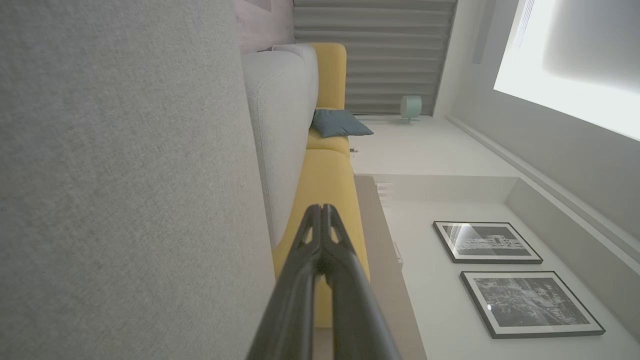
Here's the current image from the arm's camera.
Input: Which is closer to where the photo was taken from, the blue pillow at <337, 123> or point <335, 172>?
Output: point <335, 172>
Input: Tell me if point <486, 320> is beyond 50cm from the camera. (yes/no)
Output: Yes
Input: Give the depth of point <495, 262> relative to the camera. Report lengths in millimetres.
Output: Its depth is about 1594mm.
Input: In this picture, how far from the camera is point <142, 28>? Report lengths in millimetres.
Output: It's roughly 162mm from the lens.
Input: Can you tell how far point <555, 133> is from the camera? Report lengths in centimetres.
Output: Roughly 199.5cm from the viewpoint.
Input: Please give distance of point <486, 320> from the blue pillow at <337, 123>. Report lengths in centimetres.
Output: About 161.5cm apart.
